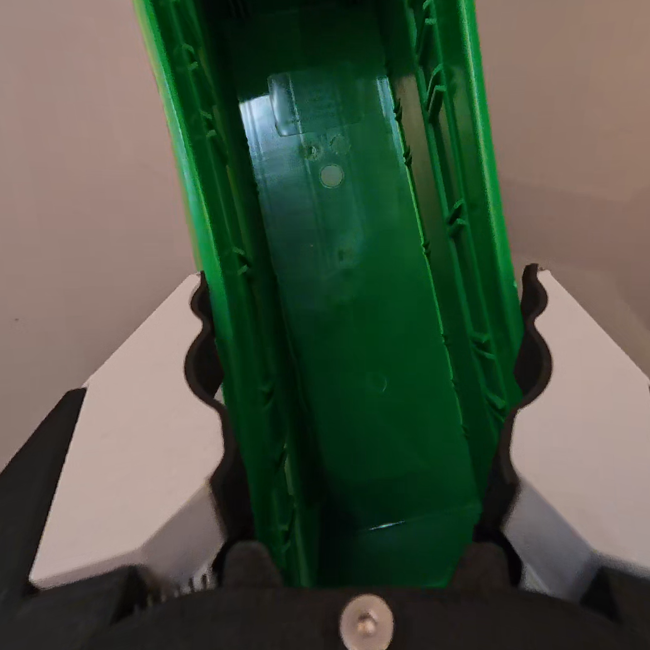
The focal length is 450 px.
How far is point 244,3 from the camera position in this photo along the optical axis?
20.7 centimetres

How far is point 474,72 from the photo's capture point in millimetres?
129

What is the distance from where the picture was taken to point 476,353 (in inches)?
6.51

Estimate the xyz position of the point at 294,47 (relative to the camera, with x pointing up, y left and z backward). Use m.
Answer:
(0.133, 0.012, -0.215)

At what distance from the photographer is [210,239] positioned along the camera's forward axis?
0.13 m

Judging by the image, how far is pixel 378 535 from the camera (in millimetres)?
208

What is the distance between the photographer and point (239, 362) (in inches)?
5.23

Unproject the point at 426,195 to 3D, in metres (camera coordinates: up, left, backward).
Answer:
(0.057, -0.046, -0.192)

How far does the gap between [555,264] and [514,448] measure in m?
0.27

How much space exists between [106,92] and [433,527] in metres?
0.34

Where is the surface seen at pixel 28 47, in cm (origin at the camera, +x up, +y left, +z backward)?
(18.7, 19.6, -32.1)

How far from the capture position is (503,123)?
0.974 feet

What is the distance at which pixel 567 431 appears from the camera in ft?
0.24

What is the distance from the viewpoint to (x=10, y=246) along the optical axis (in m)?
0.32

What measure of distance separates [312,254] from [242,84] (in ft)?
0.29
